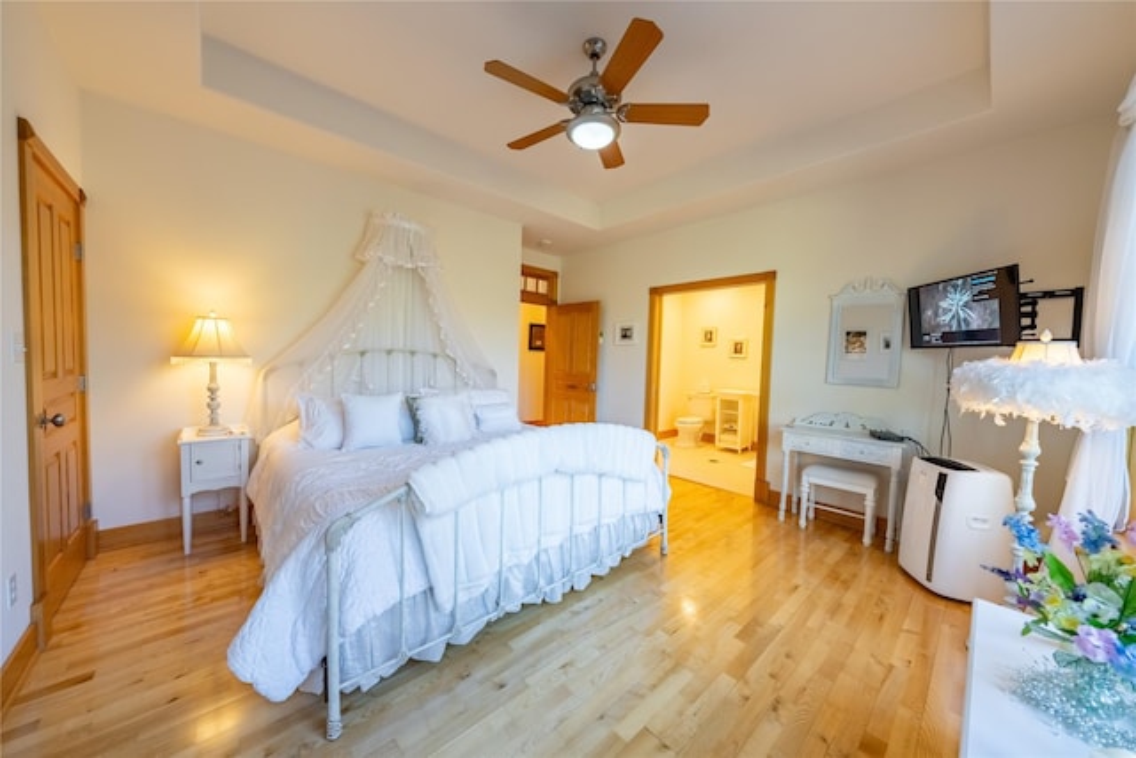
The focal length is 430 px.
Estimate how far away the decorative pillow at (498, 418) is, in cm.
347.7
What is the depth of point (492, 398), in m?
3.59
